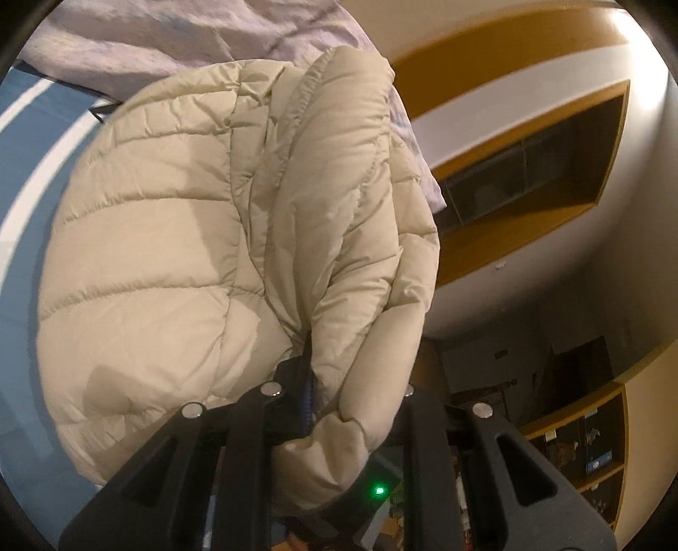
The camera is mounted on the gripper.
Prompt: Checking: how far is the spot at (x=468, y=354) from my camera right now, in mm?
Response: 3732 mm

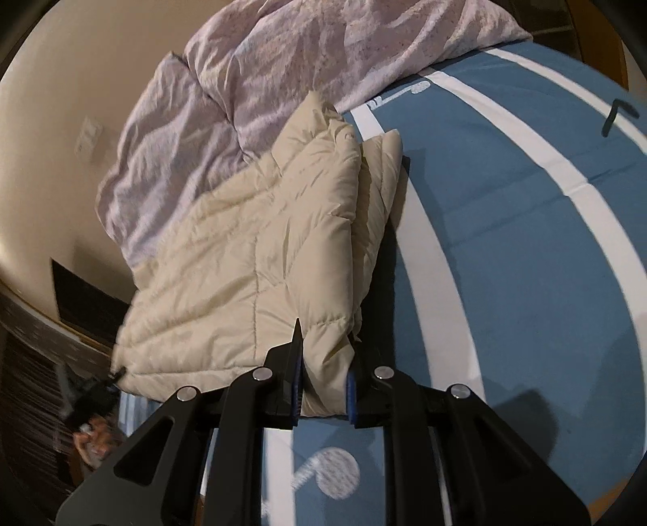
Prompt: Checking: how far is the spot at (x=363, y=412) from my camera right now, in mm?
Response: 66 mm

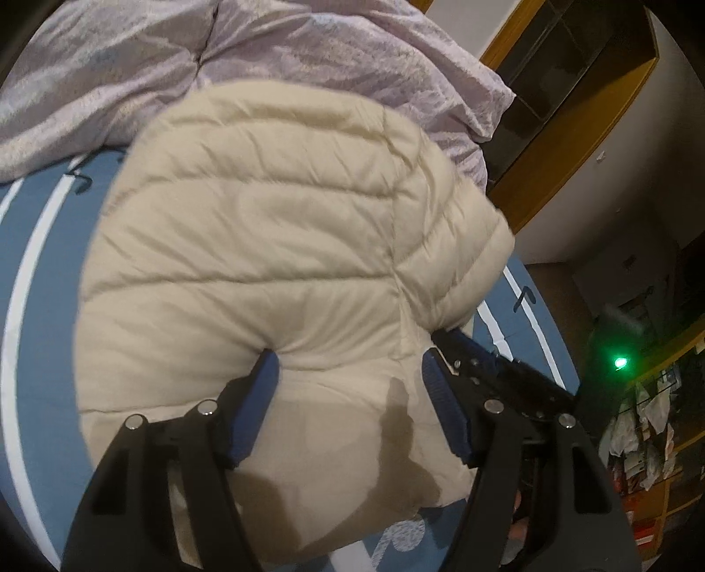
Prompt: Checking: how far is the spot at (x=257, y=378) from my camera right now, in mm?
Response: 90 mm

